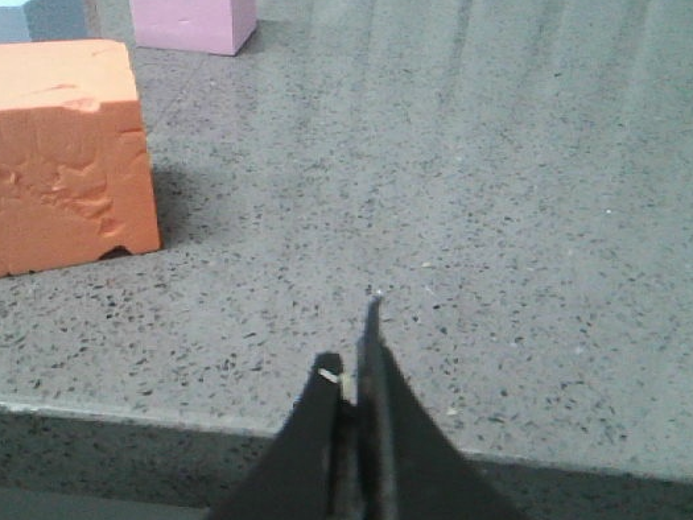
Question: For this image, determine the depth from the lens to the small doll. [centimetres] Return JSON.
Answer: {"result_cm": null}

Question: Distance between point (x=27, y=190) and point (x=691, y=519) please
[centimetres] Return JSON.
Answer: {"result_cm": 22}

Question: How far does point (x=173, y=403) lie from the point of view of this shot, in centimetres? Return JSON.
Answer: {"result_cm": 18}

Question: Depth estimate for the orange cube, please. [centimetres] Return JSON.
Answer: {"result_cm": 20}

